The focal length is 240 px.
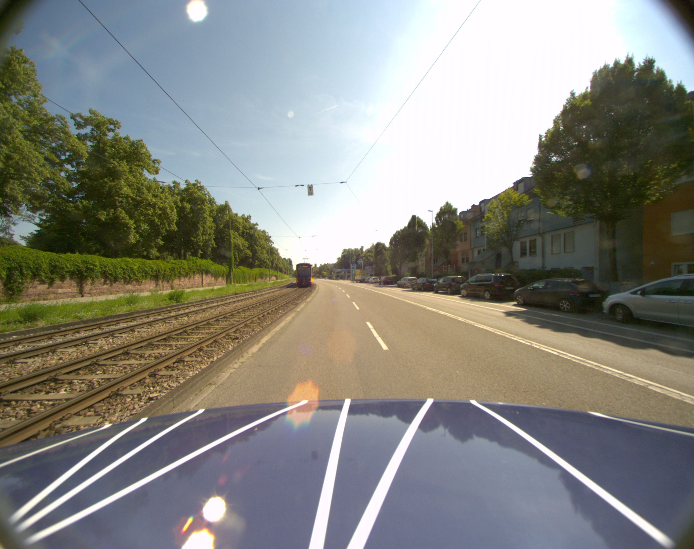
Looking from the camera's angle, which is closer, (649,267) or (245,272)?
(649,267)

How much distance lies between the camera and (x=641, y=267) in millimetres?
14981

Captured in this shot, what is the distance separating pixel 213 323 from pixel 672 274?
75.4 feet

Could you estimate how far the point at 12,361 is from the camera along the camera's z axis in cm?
459

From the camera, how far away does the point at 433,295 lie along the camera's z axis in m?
20.8

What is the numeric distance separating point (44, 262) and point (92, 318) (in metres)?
9.45

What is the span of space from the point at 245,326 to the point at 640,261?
24.0m

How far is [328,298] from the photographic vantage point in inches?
702

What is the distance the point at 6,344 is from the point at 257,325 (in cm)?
593

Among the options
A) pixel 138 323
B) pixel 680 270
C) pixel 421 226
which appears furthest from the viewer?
pixel 421 226

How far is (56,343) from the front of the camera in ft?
21.3

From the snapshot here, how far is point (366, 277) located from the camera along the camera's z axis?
6243 cm

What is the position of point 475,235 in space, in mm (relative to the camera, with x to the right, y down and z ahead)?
(16199, -5324, 31110)

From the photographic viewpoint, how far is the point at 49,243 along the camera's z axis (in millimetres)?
42100

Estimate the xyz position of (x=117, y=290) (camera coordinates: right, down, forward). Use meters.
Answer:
(-17.53, 1.03, 18.54)

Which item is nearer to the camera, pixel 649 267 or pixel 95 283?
pixel 649 267

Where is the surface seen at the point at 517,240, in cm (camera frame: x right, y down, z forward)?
(1665, -358, 2395)

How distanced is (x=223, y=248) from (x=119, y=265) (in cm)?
2899

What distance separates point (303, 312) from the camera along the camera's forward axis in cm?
1119

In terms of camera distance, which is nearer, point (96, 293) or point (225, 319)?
point (225, 319)

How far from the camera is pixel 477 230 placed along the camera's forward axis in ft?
101

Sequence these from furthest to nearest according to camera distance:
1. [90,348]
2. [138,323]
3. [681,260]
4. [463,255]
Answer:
[463,255]
[681,260]
[138,323]
[90,348]

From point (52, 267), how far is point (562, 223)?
3385 centimetres
